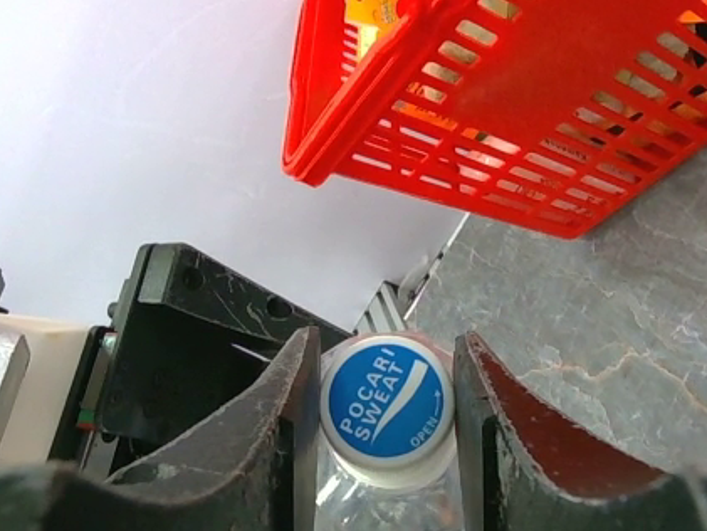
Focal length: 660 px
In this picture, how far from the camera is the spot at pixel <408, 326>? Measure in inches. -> 27.9 in.
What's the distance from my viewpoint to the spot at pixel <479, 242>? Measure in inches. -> 25.2 in or so.
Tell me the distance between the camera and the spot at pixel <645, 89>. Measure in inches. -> That's 15.0 in.
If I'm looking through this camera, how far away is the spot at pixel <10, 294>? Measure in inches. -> 28.7 in or so.
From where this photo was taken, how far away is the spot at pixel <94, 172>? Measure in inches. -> I'd estimate 26.6 in.
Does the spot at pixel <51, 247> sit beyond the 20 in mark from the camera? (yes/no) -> Yes.
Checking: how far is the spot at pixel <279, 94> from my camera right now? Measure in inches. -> Roughly 26.3 in.
